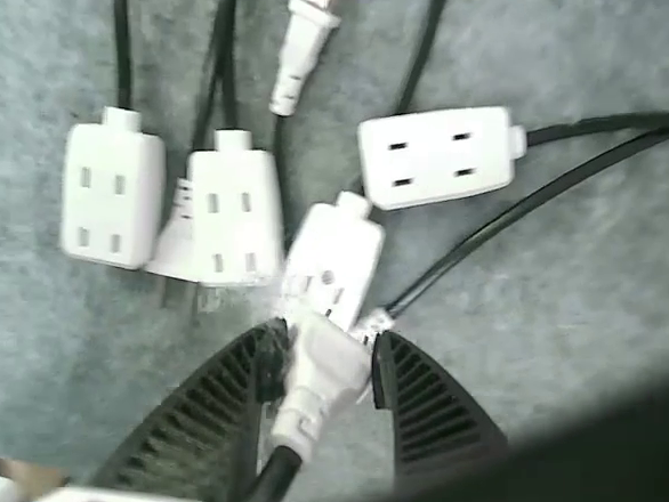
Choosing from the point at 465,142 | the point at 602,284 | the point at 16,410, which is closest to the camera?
the point at 465,142

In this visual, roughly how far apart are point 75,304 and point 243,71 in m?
0.120

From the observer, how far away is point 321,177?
199 mm

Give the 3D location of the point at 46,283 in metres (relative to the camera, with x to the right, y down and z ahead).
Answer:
(-0.121, 0.014, 0.221)

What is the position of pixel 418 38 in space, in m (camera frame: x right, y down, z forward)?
(0.030, -0.075, 0.182)

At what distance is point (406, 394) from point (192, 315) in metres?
0.137

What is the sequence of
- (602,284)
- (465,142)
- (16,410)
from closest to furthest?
(465,142) < (602,284) < (16,410)

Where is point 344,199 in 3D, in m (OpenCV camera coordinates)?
(0.004, -0.019, 0.187)

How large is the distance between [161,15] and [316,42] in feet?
0.202

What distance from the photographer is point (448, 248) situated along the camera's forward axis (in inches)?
8.04

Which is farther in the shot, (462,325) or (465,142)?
(462,325)

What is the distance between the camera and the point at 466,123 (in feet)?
0.559

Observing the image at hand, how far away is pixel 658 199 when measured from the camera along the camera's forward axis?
0.627 feet

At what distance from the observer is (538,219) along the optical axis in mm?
198

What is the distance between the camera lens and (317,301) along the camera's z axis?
189 millimetres

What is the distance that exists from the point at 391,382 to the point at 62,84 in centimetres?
17.3

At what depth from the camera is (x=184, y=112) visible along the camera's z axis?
19.9 centimetres

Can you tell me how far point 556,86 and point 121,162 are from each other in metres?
0.156

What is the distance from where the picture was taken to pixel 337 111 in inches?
7.55

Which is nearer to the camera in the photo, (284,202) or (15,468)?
(284,202)

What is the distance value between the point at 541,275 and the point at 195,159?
0.460ft

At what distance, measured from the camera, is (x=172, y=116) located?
19.9 centimetres

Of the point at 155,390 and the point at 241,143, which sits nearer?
the point at 241,143
